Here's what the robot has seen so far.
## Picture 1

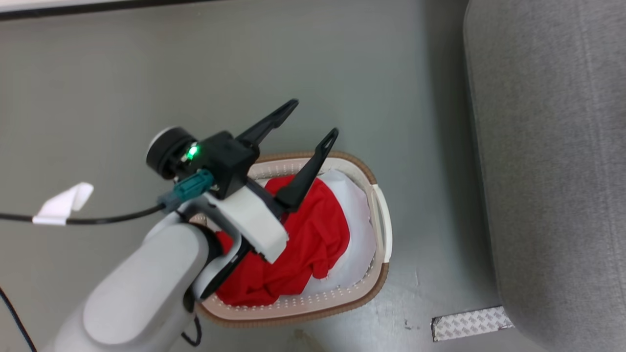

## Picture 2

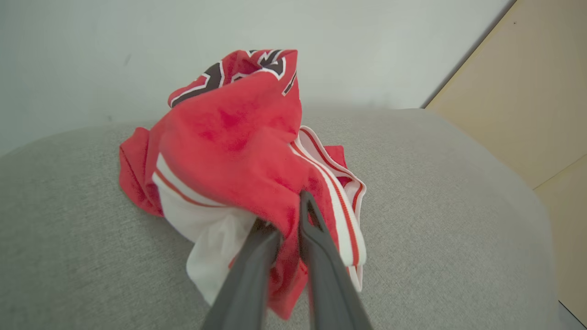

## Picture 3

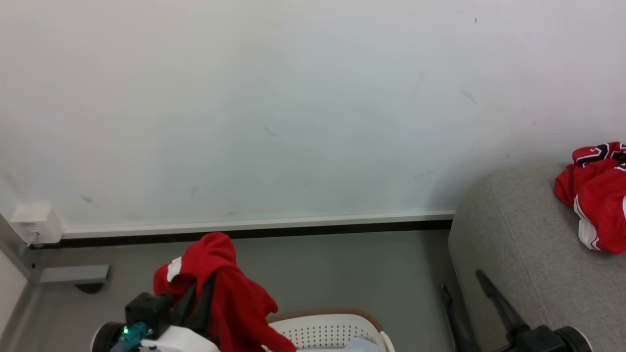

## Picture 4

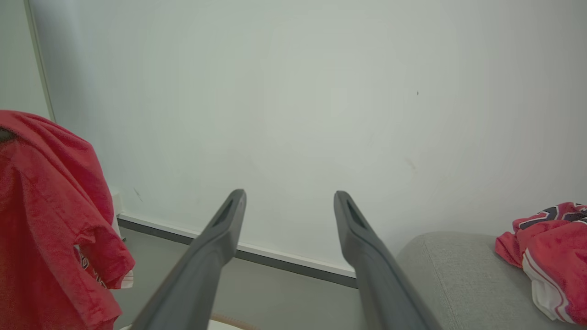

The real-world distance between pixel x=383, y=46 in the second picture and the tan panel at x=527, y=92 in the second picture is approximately 546mm.
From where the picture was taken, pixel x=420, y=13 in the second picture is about 480mm away.
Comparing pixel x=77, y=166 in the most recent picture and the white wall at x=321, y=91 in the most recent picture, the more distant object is the white wall at x=321, y=91 in the most recent picture.
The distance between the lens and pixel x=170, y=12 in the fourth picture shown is 566mm.
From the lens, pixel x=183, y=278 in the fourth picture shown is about 63mm away.
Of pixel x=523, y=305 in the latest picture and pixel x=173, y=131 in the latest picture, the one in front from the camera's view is pixel x=523, y=305 in the latest picture.
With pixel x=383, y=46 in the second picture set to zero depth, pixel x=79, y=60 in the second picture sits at -255mm.
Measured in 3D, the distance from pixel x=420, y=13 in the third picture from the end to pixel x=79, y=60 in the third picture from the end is 635mm.
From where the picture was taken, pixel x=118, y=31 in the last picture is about 625mm away.
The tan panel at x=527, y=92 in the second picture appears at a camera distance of 650mm.
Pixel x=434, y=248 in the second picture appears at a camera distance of 210mm.
